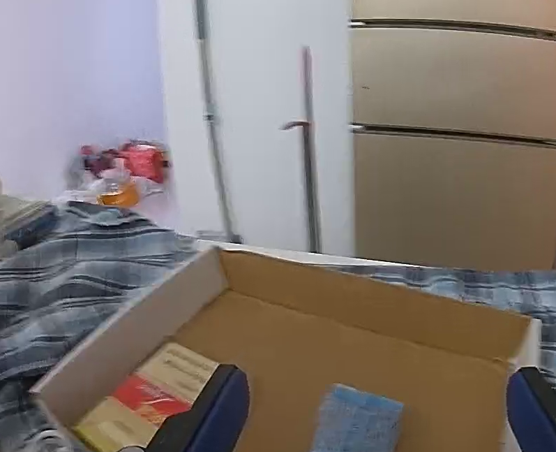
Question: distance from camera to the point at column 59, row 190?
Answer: Close to 2.74 metres.

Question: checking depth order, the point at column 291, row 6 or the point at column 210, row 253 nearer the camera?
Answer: That would be the point at column 210, row 253.

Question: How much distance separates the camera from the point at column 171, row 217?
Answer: That's 2.46 metres.

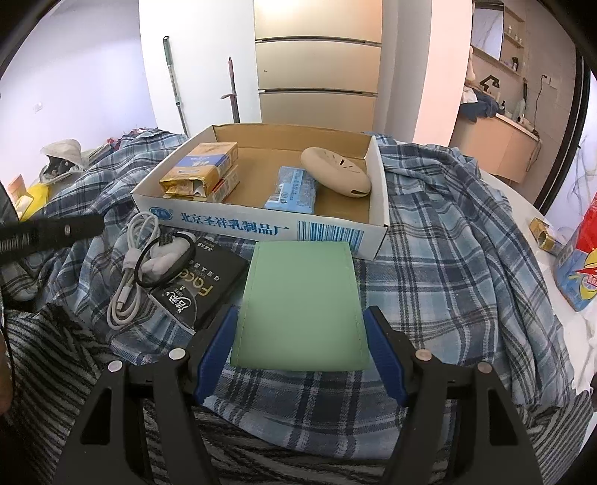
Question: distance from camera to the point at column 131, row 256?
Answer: Close to 0.16 metres.

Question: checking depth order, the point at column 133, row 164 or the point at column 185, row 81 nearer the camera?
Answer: That would be the point at column 133, row 164.

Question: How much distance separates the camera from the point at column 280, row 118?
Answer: That's 0.91 metres.

